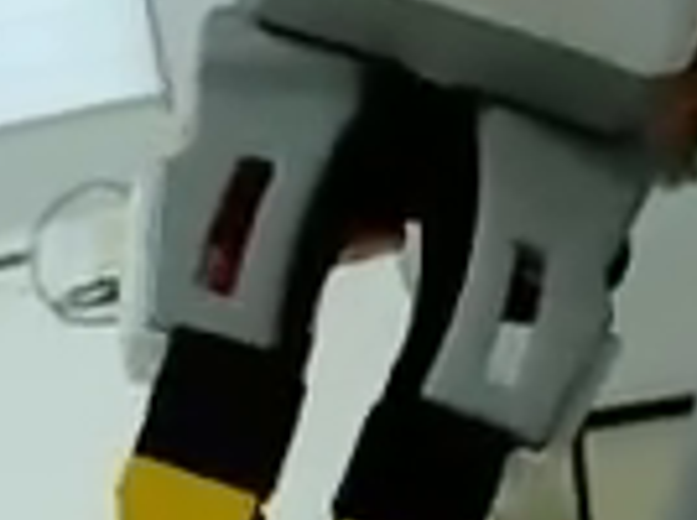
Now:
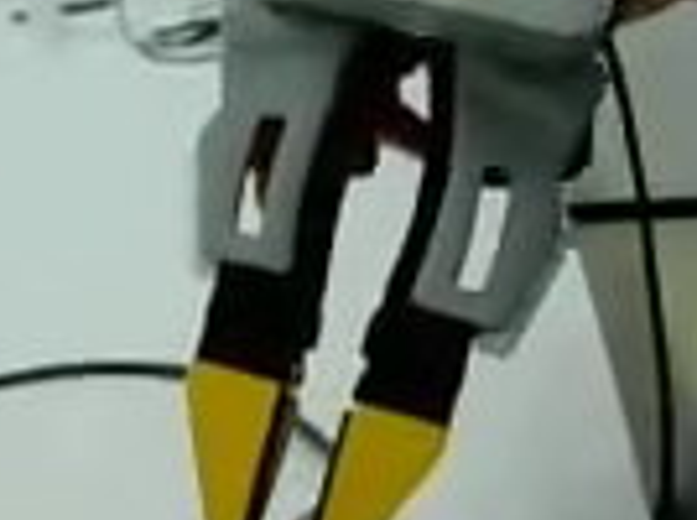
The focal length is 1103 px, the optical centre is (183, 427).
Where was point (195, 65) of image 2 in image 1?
[107, 326]
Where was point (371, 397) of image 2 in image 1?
moved
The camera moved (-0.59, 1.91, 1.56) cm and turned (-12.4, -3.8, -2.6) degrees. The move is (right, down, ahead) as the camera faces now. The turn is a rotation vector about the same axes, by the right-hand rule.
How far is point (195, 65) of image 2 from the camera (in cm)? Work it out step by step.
In image 1: (107, 326)
Lens distortion: too large to triangulate
Estimated depth ≈ 112.2 cm
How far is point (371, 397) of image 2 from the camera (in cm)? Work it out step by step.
In image 1: it moved, so can't triangulate
Estimated depth ≈ 23.1 cm
